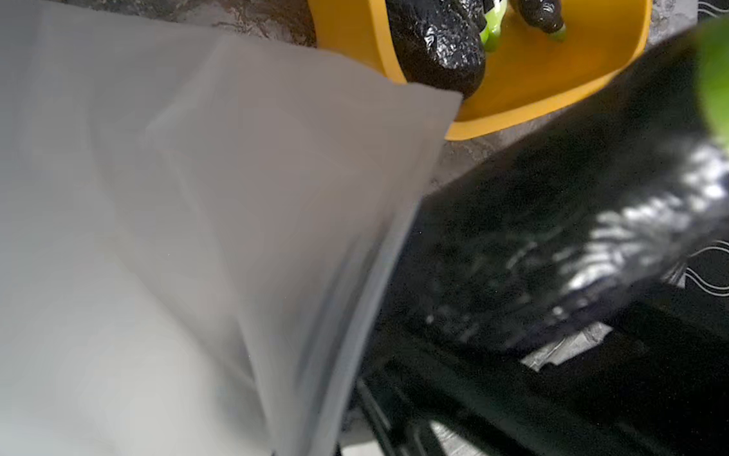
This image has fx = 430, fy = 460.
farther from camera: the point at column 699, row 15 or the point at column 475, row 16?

the point at column 699, row 15

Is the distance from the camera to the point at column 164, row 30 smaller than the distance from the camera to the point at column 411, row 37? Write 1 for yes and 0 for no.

1

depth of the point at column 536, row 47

32.9 cm

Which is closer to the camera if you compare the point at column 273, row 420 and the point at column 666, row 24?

the point at column 273, row 420

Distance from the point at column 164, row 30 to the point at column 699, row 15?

69.7 cm

